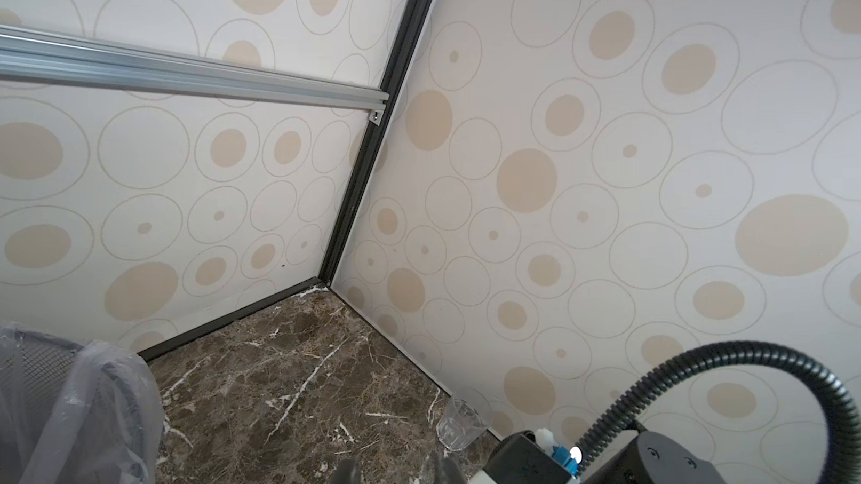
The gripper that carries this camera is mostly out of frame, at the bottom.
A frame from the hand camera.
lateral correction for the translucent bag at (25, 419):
Left
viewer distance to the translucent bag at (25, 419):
29.7 cm
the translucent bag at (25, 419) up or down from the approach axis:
Down
